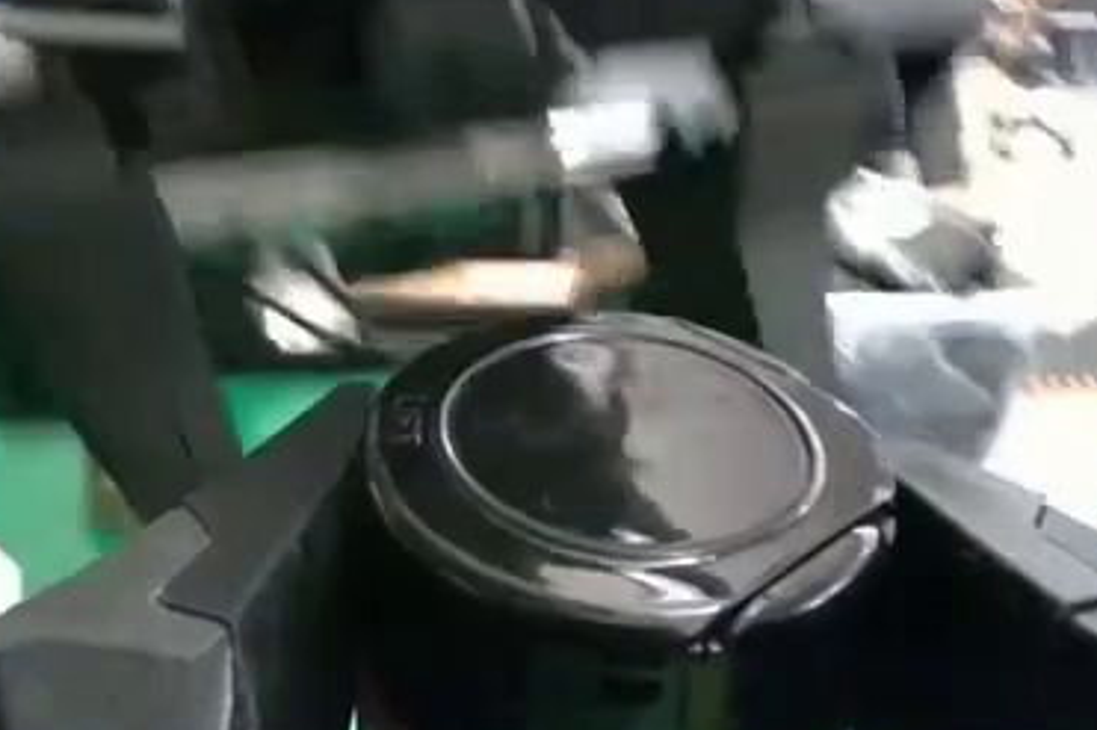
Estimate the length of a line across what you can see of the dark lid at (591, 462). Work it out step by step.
True span ≈ 4.1 cm
Edge pixels: (373, 423), (867, 513)
Apparent span = √((867 - 373)² + (513 - 423)²) = 502 px
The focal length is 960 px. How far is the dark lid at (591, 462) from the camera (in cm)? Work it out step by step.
Depth = focal length · true span / apparent span = 960 · 4.1 / 502 = 7.8 cm
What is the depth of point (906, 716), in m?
0.078
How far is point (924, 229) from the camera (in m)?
0.440
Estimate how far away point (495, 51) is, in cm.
13.6
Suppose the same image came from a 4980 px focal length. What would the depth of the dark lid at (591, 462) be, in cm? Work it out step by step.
Depth = focal length · true span / apparent span = 4980 · 4.1 / 502 = 40.7 cm
